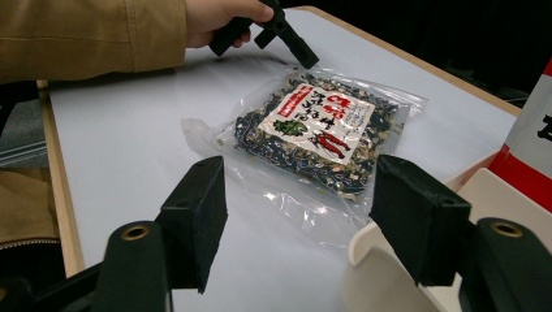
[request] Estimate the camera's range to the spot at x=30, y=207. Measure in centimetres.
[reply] 27.8 cm
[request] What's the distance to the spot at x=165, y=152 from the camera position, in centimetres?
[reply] 28.7 cm
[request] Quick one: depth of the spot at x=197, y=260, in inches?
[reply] 2.8 in
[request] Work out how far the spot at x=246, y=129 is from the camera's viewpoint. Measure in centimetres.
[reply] 29.5 cm
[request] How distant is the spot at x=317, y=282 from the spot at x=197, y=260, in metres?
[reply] 0.156 m
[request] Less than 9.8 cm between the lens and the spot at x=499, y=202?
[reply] nope
